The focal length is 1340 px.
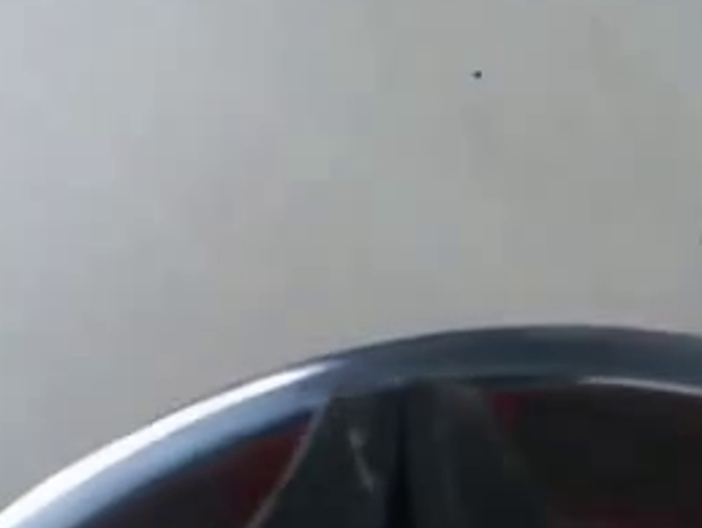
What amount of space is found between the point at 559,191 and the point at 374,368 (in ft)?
0.195

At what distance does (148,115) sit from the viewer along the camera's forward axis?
22.4cm

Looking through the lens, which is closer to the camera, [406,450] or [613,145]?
[406,450]

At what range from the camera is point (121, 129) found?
0.224 m

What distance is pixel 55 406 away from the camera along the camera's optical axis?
21.1 centimetres

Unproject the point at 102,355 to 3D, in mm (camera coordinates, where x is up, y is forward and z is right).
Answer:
(-14, 212, -38)

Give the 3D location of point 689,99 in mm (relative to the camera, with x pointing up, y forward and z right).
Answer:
(27, 217, 56)

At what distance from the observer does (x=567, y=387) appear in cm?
16.7

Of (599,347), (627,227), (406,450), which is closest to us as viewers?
(406,450)

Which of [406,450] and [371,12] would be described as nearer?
[406,450]

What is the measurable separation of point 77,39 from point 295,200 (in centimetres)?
4.9

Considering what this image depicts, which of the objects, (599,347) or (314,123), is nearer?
(599,347)

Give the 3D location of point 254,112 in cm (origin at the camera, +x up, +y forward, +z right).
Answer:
(2.5, 22.3, -1.6)

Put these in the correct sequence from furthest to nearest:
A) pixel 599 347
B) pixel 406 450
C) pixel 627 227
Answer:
pixel 627 227 → pixel 599 347 → pixel 406 450

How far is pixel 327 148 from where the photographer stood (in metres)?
0.220

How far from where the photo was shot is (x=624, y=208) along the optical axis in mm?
213

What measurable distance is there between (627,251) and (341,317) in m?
0.046

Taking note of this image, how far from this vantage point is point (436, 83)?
0.222 m

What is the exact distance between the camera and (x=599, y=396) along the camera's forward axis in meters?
0.168

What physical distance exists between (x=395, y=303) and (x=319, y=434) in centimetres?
10.6

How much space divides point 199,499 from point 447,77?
8.4cm

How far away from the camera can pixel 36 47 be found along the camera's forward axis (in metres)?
0.230
